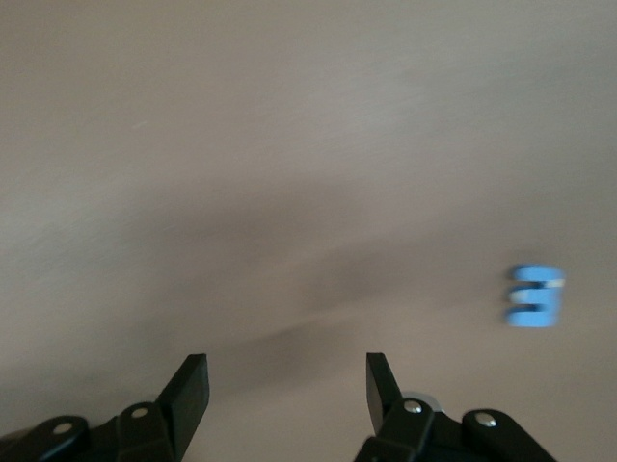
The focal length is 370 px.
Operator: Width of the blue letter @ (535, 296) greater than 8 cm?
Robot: No
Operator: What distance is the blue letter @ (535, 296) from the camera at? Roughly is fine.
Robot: I'd say 22 cm.
